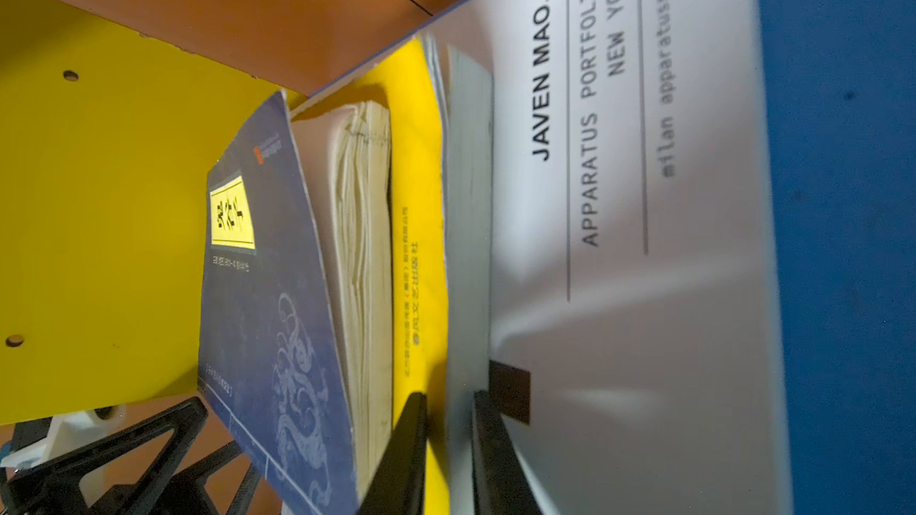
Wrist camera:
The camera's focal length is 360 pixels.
Query: After a quarter turn clockwise, is the yellow book located at column 419, row 254 below or above the large white book located at column 640, row 283?
Result: Above
Query: If the camera turned away from the large white book located at column 640, row 283 by mistake, from which edge of the view would the large white book located at column 640, row 283 leave, left or right?
Result: Right
